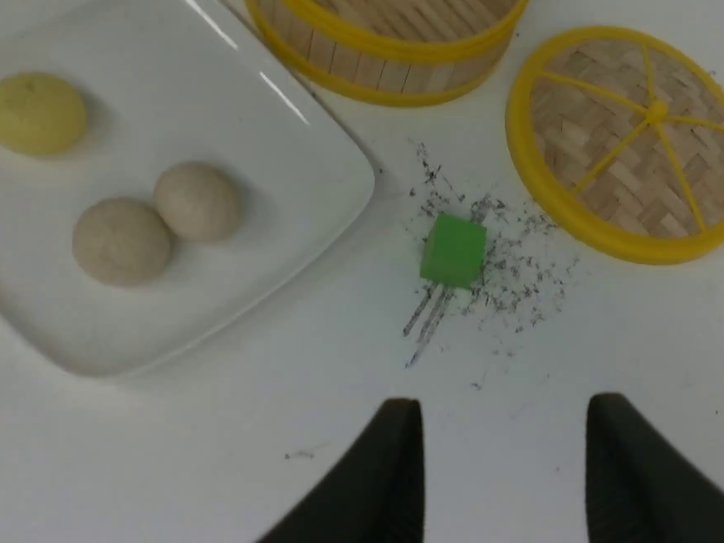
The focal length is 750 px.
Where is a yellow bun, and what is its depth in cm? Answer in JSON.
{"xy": [34, 112], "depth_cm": 45.5}
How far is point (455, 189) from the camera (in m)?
0.573
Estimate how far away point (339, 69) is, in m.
0.557
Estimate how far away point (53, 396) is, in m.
0.428
